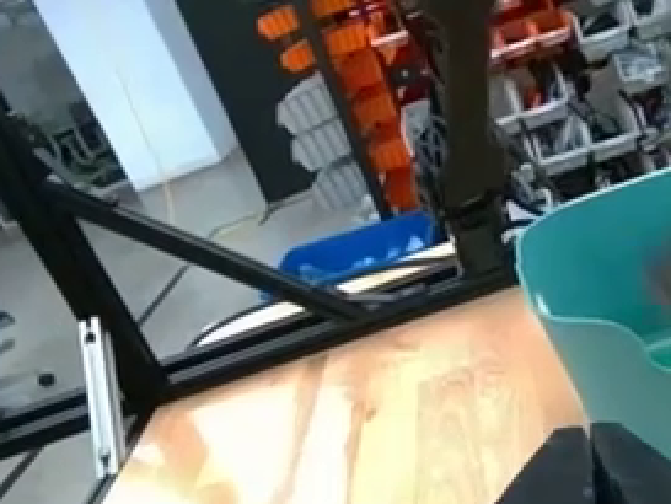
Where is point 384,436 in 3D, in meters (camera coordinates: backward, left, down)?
(-0.596, -0.038, 0.139)

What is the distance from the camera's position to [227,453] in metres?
0.68

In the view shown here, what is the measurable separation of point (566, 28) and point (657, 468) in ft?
7.69

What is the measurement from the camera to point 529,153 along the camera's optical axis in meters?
2.34

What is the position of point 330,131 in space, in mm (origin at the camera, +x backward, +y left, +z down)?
(-2911, 0, -420)

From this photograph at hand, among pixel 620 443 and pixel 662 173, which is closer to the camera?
pixel 620 443

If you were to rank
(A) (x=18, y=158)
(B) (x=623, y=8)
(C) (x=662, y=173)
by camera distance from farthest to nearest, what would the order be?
(B) (x=623, y=8), (A) (x=18, y=158), (C) (x=662, y=173)

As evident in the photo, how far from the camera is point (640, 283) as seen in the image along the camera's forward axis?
53.8 cm

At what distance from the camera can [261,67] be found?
13.315 feet

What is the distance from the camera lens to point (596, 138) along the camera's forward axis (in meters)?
2.31

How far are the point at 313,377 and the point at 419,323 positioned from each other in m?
0.11

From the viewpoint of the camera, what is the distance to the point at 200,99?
4.77 m

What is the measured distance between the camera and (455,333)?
2.318 feet

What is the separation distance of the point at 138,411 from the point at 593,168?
1831 millimetres

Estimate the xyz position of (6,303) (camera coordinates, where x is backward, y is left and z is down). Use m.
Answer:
(-4.032, 1.474, 0.253)

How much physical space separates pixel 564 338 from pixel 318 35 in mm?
2398

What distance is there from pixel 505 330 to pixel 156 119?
14.415ft

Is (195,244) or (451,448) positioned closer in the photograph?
(451,448)

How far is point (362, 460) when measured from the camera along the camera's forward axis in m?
0.58

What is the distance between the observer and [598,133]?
2315 millimetres

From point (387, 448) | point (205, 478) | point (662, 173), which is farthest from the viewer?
point (205, 478)

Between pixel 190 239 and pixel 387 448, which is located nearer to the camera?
pixel 387 448

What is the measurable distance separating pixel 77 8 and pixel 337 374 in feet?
14.72
